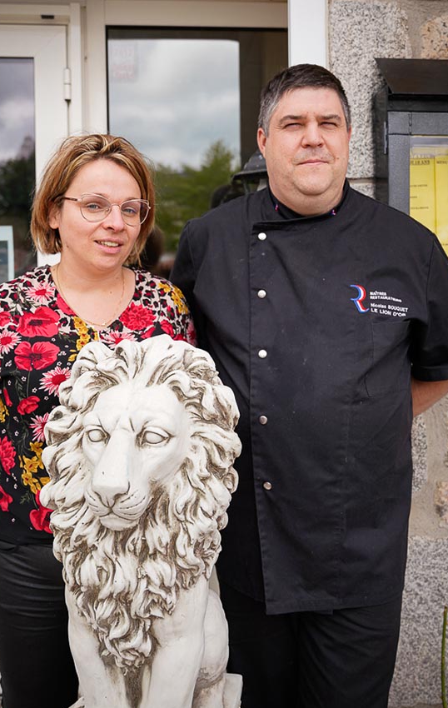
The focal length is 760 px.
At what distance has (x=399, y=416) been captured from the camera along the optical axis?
70.4 inches

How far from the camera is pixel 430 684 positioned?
243 centimetres

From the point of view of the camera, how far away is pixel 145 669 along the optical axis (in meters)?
1.32

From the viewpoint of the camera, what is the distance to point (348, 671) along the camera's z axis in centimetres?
180

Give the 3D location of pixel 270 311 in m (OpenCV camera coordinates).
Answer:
(0.11, -0.10, 1.77)

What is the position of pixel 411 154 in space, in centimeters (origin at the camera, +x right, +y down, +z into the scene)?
(55, -59, 223)

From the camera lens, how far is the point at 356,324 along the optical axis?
1747 millimetres

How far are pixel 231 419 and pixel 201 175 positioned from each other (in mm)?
2285

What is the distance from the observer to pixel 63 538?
4.24 feet

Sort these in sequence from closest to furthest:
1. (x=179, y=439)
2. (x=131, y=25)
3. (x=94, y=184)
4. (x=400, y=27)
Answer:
(x=179, y=439)
(x=94, y=184)
(x=400, y=27)
(x=131, y=25)

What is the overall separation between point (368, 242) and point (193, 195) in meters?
1.73

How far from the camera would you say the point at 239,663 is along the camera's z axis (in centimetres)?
197

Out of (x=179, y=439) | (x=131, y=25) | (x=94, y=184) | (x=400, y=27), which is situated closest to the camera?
(x=179, y=439)

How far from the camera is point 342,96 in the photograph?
5.93 ft

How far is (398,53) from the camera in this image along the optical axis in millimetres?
2309

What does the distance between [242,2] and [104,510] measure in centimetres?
257

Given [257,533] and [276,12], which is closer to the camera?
[257,533]

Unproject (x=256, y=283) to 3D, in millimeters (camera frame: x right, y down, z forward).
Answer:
(76, -167, 1797)

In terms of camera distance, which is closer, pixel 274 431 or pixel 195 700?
pixel 195 700

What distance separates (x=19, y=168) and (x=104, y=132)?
381 millimetres

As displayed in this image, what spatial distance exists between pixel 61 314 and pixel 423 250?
88 centimetres

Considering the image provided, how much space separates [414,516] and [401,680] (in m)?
0.53

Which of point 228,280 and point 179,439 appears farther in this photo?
point 228,280
